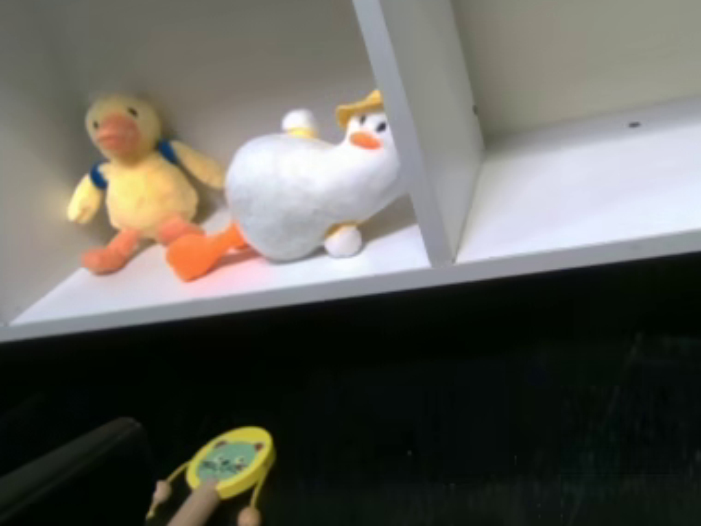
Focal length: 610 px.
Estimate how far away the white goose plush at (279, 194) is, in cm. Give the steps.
Actual size ≈ 7.5 cm
Edges: (265, 137), (295, 259)
Size in pixels = √((295 − 265)² + (259 − 137)²) = 126 px
Depth = focal length × actual size ÷ size in pixels = 610 × 7.5 ÷ 126 = 36.3 cm
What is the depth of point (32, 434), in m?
0.442
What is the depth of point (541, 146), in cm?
44.2
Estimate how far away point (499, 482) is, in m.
0.299
